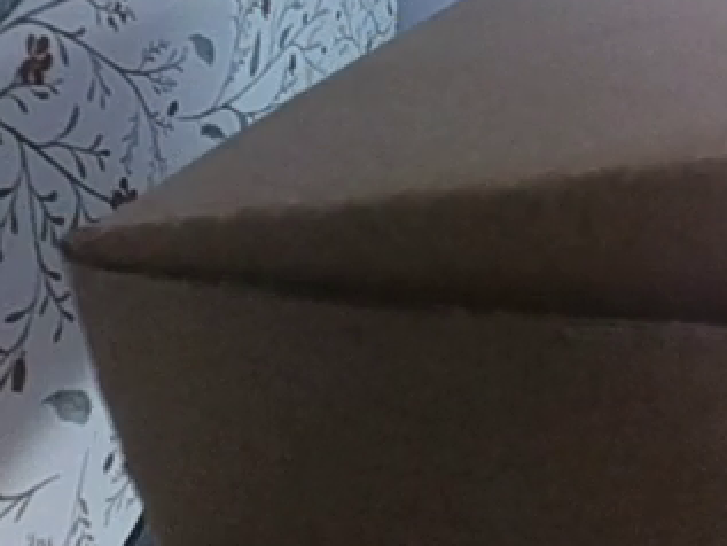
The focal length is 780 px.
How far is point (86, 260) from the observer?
56 mm

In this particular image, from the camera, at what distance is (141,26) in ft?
0.869

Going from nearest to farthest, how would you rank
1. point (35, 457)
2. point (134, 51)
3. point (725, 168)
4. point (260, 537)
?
point (725, 168)
point (260, 537)
point (35, 457)
point (134, 51)

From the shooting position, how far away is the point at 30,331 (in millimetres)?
226

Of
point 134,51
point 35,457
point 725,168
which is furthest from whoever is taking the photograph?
point 134,51

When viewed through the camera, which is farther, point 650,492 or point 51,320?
point 51,320

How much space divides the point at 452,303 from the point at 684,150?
0.018m

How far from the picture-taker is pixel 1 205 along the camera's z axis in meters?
0.204

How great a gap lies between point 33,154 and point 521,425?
0.201 meters

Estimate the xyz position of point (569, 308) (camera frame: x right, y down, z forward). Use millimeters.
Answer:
(13, 2, 48)

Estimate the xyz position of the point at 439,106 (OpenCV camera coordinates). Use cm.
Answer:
(0.7, -1.5, 6.8)

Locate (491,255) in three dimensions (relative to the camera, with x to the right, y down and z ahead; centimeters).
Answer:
(0.8, -0.1, 4.8)

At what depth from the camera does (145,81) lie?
0.274 m

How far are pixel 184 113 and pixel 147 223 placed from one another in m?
0.268

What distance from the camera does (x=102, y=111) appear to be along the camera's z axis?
24.9 cm

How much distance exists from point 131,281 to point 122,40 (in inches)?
8.81

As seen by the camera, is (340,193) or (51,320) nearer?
(340,193)

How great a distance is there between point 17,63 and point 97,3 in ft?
0.147

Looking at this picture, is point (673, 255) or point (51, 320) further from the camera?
point (51, 320)

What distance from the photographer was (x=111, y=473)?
11.05 inches

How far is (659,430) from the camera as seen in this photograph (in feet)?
0.158

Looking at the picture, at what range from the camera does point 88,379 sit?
0.852 ft

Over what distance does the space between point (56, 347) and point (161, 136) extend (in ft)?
0.313
